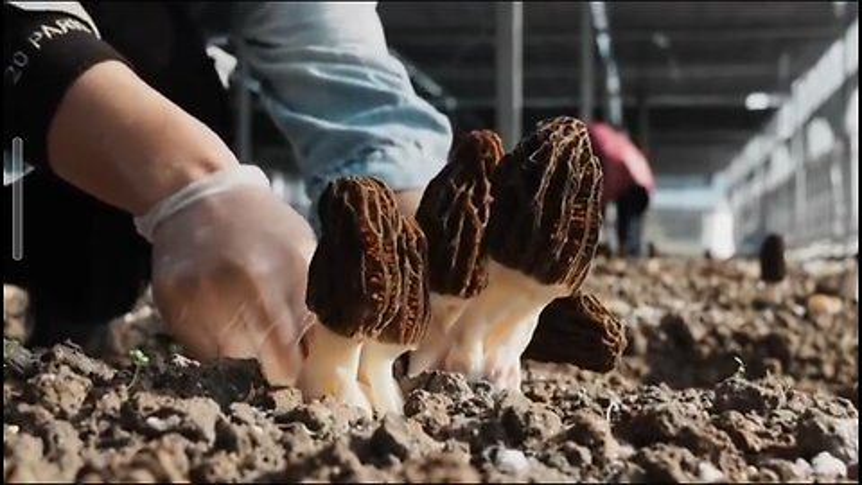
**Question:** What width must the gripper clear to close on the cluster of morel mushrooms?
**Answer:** 11.0 cm

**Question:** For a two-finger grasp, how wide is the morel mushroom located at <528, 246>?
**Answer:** 4.5 cm

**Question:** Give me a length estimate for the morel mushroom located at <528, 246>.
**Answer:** 12.0 cm

